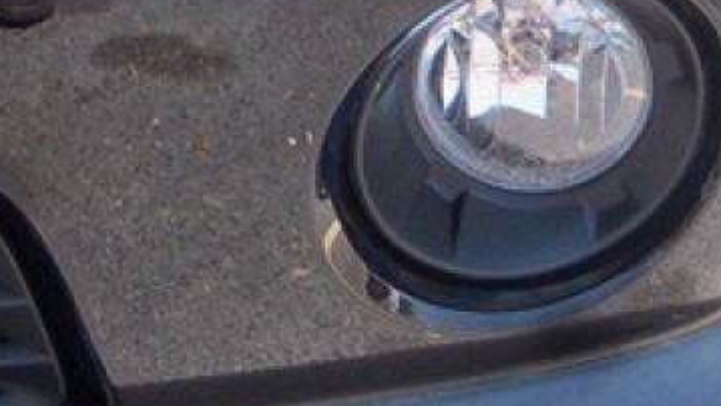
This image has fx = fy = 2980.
The fog light housing at pixel (521, 141) and the black plastic fog light trim at pixel (513, 228): distance? -> 36 millimetres
Estimate the distance between the camera and the fog light housing at pixel (521, 141). -> 1224 millimetres
Please give distance of the point at (308, 57) from the point at (422, 230). -> 107 millimetres
Distance of the black plastic fog light trim from the lens? -> 1225 millimetres
Less than 810 millimetres from the camera: is that where the point at (422, 230) is? -> No
What's the distance to the point at (193, 167) from the camera position? -> 1165 millimetres
Is the point at (133, 300) more than 2500 millimetres from where the picture was taken? -> No
